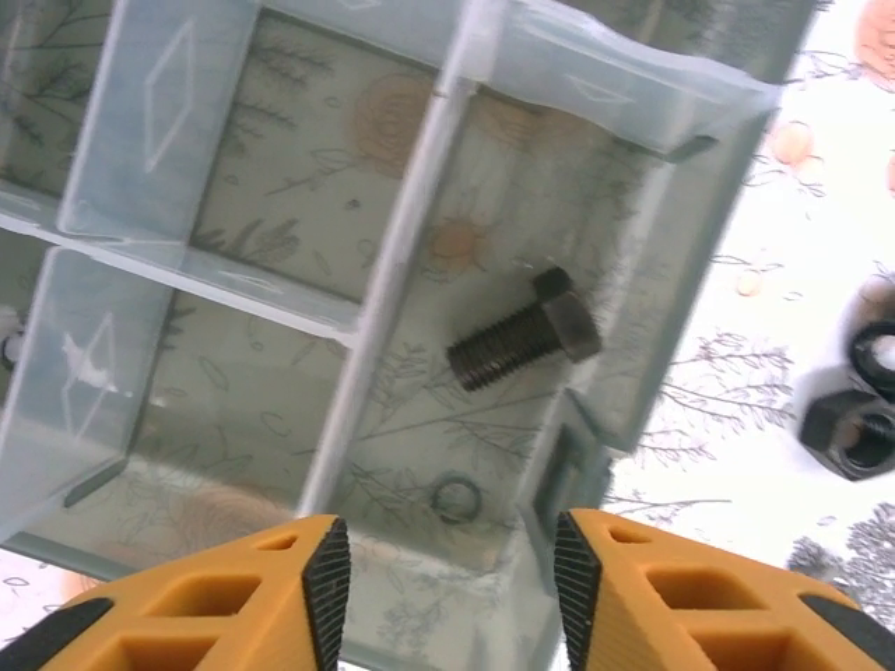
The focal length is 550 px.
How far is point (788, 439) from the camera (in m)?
0.173
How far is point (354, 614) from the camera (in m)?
0.181
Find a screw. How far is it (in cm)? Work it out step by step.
Position in the image: (520, 336)
Opposite edges: (456, 378), (583, 305)
Size in the image = √((583 − 456)² + (378 − 305)²) = 146 px
True size ≈ 4.0 cm
Distance = focal length × true size ÷ size in the image = 550 × 4.0 ÷ 146 = 15.1 cm
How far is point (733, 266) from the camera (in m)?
0.166
